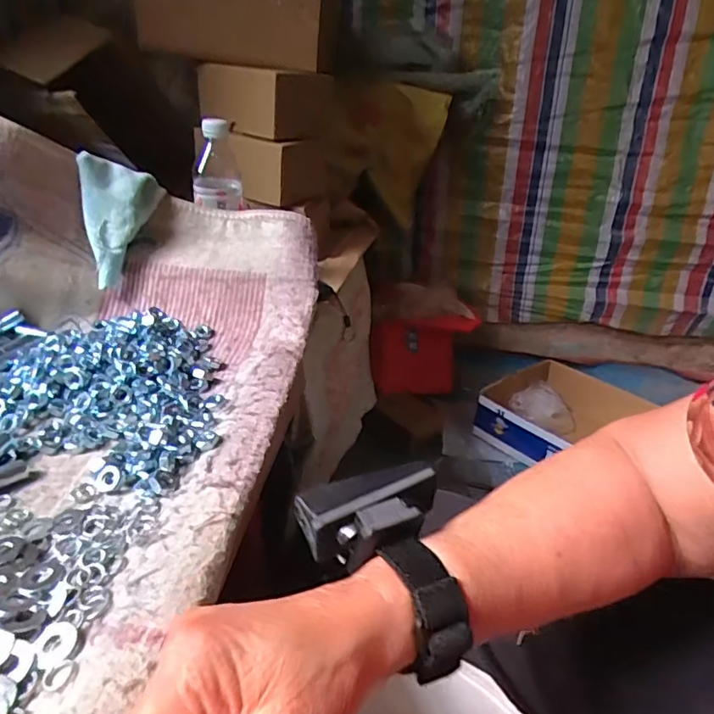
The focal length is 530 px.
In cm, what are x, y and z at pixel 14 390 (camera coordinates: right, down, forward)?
(-27.6, 2.7, 42.8)

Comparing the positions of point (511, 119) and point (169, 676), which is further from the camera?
point (511, 119)

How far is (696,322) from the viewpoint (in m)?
1.421

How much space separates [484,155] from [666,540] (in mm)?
1176

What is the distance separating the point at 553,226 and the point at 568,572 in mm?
1221

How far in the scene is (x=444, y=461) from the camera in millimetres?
1183

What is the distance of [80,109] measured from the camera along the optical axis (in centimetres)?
68.3

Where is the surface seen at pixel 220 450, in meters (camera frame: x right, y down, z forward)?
(-0.100, 0.068, 0.387)

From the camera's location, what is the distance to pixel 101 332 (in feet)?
1.711

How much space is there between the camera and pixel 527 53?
120.7 centimetres

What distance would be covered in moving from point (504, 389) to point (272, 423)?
1005 mm

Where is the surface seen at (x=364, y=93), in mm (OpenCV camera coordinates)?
(13, -489, 985)

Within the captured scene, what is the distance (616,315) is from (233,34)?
1137 millimetres

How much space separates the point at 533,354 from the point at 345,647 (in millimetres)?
1419

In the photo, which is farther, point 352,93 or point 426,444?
point 426,444

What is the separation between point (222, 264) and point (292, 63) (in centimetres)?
49.8

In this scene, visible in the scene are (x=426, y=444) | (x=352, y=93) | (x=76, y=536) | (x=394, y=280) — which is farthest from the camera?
(x=394, y=280)

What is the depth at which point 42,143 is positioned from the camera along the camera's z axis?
0.508m

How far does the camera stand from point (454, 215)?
4.455ft

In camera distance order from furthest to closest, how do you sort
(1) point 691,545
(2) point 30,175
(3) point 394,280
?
(3) point 394,280
(2) point 30,175
(1) point 691,545

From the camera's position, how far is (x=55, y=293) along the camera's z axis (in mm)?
532

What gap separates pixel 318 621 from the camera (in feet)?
0.672
